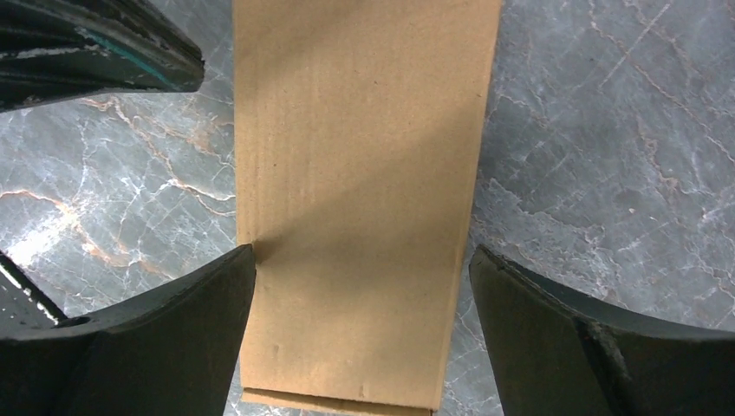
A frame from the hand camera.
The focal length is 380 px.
Does the ray from the fingers go within 2 centimeters of the cardboard located at [363, 73]? Return a boolean.
Answer:
false
Would the cardboard located at [363, 73] remain out ahead of the end effector after it moves 7 centimeters forward? Return a boolean.
Answer:
false
